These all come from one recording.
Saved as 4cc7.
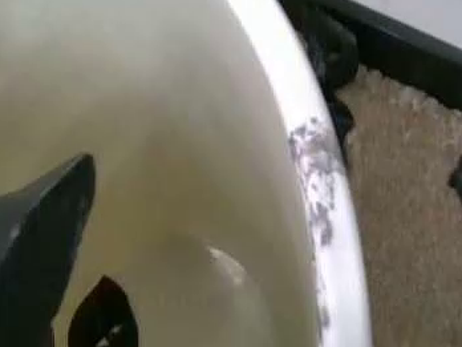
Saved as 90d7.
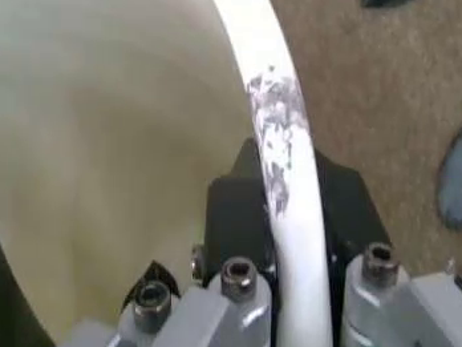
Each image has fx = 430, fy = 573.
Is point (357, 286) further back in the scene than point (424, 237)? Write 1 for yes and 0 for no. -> 0
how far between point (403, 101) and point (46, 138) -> 0.27 m
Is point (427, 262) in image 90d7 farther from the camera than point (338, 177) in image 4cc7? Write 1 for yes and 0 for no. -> 1
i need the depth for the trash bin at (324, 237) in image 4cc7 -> 0.09 m
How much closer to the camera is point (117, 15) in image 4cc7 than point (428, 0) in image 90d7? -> 0.19 m
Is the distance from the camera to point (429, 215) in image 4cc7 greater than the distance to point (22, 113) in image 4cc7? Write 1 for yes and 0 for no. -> 1
